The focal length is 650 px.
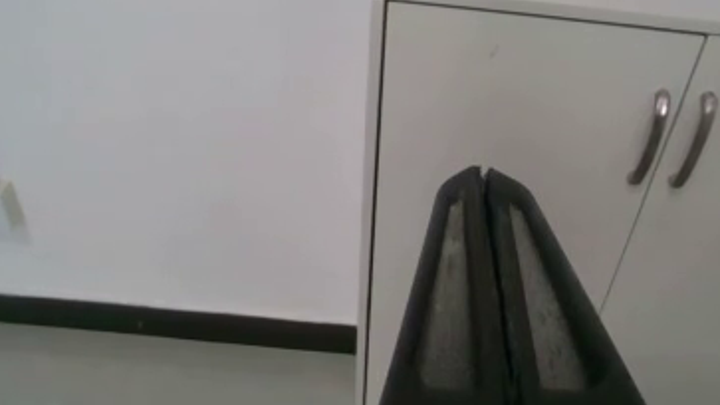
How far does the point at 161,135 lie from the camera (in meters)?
1.019

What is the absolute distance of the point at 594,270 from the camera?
0.690 meters

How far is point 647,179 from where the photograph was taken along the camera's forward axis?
0.612m

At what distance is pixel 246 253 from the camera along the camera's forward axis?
1.145 m

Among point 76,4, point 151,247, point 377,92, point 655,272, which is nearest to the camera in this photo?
point 377,92

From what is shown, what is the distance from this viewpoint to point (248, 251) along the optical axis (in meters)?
1.142

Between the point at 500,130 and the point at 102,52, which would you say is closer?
the point at 500,130

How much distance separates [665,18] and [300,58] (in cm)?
51.9

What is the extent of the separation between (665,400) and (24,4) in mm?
995

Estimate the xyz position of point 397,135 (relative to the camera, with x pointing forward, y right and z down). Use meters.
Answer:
(0.601, 0.036, -0.061)

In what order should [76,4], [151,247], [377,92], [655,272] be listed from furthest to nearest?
[151,247] → [76,4] → [655,272] → [377,92]

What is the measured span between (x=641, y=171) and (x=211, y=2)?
587 millimetres

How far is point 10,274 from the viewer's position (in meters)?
1.243

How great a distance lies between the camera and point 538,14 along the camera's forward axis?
1.705 feet

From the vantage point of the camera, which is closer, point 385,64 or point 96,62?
point 385,64

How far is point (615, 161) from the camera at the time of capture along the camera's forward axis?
60.1 cm

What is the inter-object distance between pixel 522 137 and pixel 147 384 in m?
0.906

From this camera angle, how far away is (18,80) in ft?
3.255

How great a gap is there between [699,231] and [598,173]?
13.9 cm

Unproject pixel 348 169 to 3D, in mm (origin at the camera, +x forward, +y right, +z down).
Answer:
(1012, -16, -50)

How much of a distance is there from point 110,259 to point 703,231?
3.151ft

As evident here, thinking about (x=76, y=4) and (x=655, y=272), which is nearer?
(x=655, y=272)

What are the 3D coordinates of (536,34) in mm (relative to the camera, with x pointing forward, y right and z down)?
(531, 146, -138)
